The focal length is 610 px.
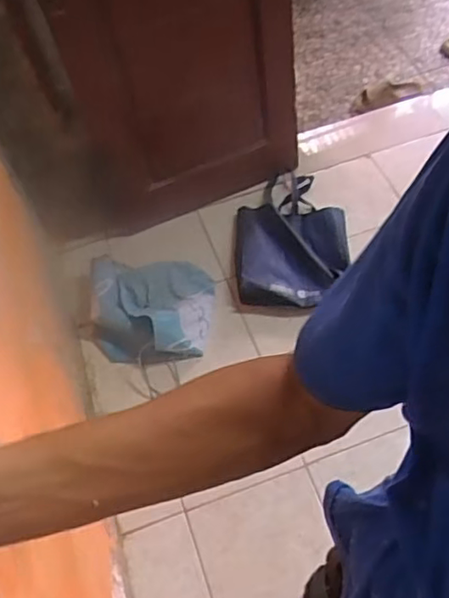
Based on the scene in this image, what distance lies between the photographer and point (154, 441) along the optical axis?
0.378 metres

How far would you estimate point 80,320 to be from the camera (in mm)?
1749

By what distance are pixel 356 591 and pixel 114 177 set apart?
142.1 centimetres

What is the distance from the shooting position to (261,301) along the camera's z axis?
1.681 m

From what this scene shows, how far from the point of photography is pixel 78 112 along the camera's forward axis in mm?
1553

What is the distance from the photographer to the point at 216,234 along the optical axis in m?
1.848

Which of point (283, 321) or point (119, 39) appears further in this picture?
point (283, 321)

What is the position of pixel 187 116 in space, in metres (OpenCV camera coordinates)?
(-0.102, -0.503, 1.693)

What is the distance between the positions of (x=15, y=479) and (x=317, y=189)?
5.565 feet

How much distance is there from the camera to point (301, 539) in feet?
4.516

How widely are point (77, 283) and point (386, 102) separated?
1294 millimetres

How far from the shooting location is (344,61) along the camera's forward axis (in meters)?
2.423

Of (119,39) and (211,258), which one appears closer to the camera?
(119,39)

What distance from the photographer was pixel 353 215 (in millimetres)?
1843

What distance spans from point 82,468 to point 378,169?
1802 mm

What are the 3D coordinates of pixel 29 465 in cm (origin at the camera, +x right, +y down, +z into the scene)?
(-11.2, 9.6, 35.4)

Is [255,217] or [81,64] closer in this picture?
[81,64]

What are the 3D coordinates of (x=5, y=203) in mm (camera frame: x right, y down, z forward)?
(-574, -251, 1629)

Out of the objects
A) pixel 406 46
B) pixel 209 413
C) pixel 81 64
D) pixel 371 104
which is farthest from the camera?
pixel 406 46

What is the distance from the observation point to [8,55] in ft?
4.486

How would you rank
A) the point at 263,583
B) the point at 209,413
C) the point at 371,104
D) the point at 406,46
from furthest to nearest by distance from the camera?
1. the point at 406,46
2. the point at 371,104
3. the point at 263,583
4. the point at 209,413

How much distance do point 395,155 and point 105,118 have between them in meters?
0.976

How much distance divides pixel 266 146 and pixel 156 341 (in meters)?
0.743
